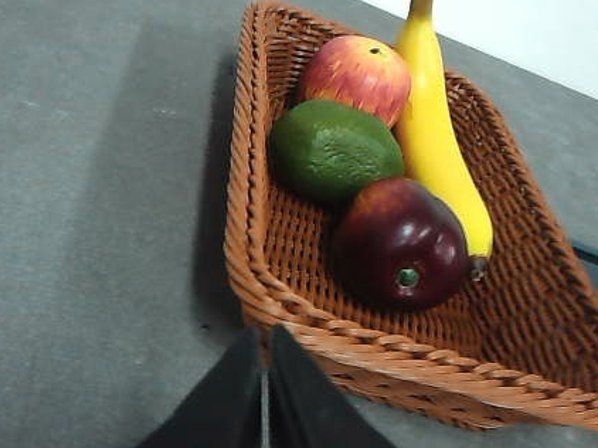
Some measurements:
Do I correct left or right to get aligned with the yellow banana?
Right
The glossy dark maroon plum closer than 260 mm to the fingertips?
Yes
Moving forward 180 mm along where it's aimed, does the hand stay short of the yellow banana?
Yes
